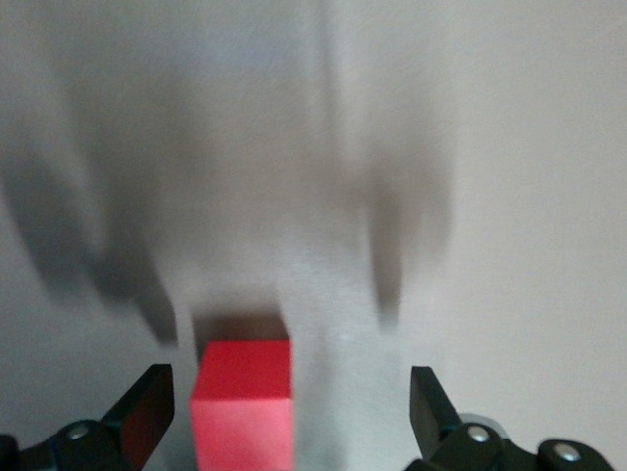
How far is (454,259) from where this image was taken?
156 mm

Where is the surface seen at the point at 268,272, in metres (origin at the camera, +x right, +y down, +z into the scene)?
(-0.017, 0.014, 0.156)

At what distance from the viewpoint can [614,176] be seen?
0.146 m

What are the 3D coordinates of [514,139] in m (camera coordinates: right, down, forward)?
(0.070, -0.033, 0.140)

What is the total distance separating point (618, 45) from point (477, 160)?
55 mm

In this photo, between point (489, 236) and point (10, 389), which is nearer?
point (489, 236)

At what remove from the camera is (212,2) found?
0.399ft

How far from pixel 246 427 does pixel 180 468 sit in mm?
88

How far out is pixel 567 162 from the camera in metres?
0.143

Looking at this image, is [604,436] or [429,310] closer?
[429,310]

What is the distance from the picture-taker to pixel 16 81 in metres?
0.128

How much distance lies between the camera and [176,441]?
0.616ft

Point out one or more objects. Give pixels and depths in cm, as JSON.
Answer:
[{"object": "red cube", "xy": [242, 407], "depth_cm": 13.2}]

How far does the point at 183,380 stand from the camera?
0.571 feet

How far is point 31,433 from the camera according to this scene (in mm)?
183

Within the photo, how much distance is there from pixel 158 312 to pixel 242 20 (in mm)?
112

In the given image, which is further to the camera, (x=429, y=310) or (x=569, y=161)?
(x=429, y=310)

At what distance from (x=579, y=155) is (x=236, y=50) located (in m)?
0.124
